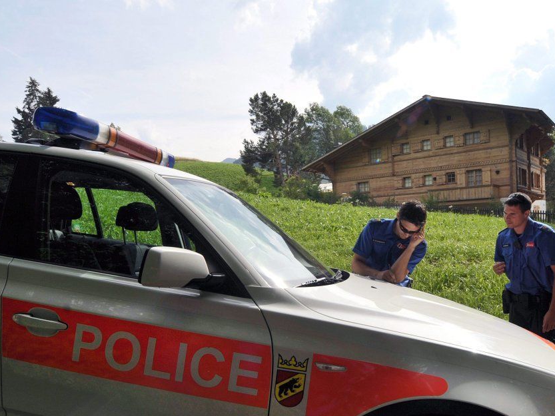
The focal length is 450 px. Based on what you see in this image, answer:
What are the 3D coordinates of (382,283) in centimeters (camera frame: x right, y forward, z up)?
(67, 285, -48)

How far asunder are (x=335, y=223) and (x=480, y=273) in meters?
5.86

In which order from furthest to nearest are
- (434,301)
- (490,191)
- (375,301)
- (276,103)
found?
(276,103) > (490,191) > (434,301) > (375,301)

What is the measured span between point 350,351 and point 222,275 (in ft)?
1.97

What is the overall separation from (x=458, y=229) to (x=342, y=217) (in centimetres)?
367

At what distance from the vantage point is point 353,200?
32.5 meters

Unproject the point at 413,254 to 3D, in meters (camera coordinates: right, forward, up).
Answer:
(1.27, 4.23, -0.44)

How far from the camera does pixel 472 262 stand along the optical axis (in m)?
9.83

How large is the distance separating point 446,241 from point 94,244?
35.7 feet

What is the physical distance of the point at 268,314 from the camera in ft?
5.97

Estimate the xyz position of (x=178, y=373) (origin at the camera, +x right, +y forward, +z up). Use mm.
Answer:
(-396, 1778, -666)

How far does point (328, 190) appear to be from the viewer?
131 feet

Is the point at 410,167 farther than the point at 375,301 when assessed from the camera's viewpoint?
Yes

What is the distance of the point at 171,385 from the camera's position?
5.82ft

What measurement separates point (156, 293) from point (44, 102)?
5698 centimetres

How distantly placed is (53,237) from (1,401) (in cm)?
73

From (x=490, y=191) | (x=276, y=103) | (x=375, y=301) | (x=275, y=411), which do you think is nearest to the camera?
(x=275, y=411)

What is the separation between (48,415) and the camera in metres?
1.83

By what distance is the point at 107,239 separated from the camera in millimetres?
2214

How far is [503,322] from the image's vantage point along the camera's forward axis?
2536 millimetres

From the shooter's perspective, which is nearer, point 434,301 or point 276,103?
point 434,301

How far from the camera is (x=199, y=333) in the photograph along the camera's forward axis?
1.80m

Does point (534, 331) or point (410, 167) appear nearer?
point (534, 331)
